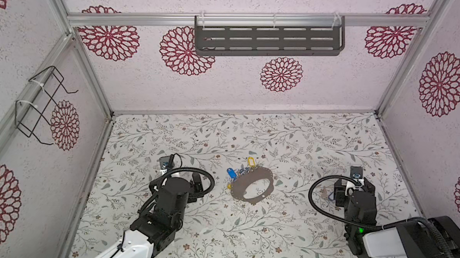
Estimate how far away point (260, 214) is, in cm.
94.3
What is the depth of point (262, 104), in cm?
126.9
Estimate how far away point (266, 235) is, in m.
0.897
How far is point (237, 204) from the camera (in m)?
0.964
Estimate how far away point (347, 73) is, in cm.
114.6
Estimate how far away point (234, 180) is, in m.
1.015
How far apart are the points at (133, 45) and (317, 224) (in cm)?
88.6
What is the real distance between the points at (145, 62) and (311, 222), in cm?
82.4
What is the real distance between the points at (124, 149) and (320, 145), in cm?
76.6
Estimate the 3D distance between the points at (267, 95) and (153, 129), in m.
0.501
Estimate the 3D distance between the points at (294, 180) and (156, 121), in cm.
61.4
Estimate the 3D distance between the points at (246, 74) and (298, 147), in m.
0.357
